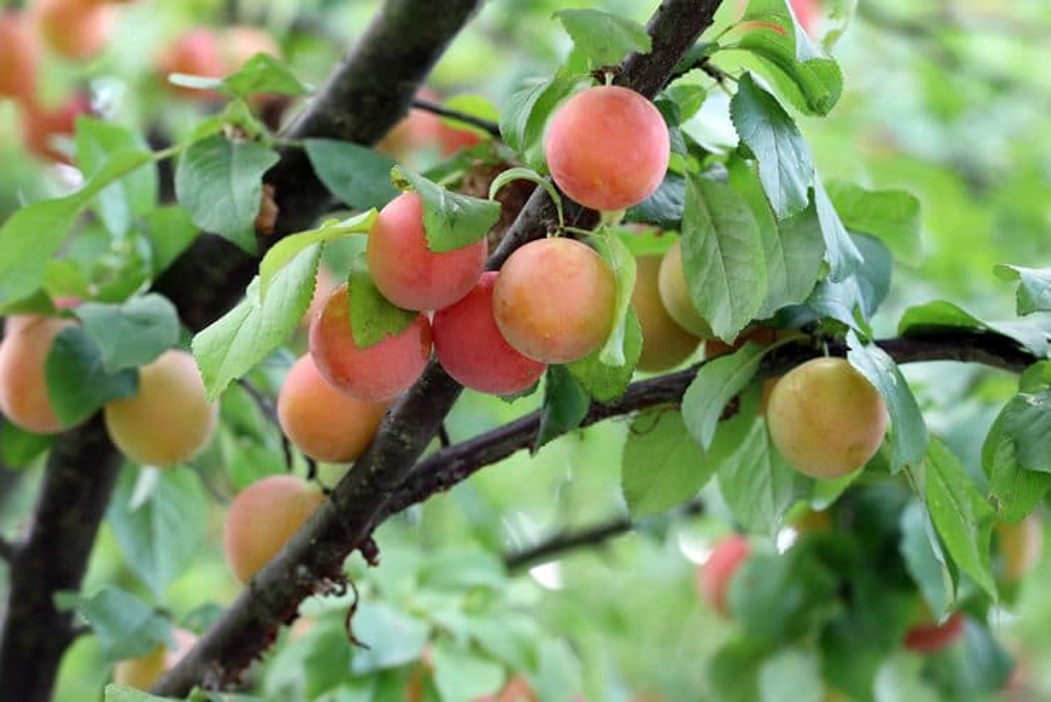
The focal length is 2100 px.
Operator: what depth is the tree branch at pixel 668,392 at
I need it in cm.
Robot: 65 centimetres
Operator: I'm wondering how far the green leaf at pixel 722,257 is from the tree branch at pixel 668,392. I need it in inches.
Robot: 3 inches
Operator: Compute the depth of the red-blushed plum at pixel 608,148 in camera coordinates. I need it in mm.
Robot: 543 millimetres
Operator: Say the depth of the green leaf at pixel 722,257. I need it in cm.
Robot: 59 centimetres
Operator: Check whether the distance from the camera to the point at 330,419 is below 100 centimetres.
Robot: yep
